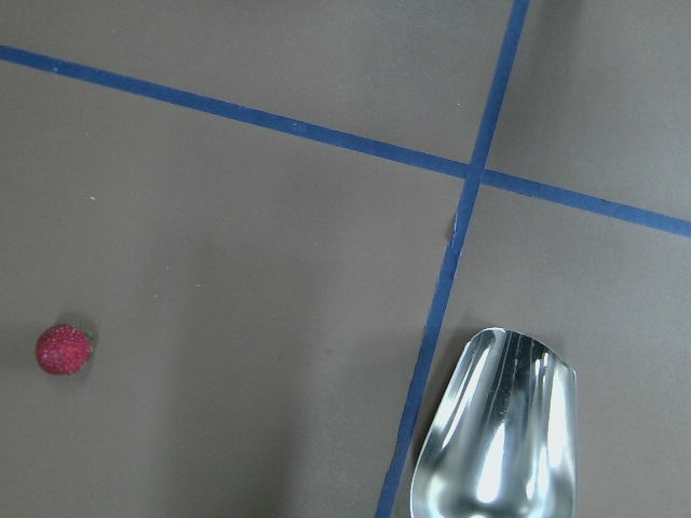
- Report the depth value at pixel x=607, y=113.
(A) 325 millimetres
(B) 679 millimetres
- (A) 325 millimetres
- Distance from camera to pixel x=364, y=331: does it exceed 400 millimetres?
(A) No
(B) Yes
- (A) No
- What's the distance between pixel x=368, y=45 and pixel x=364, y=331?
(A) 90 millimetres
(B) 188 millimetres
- (B) 188 millimetres
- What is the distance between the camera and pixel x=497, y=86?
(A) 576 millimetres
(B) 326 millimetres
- (B) 326 millimetres
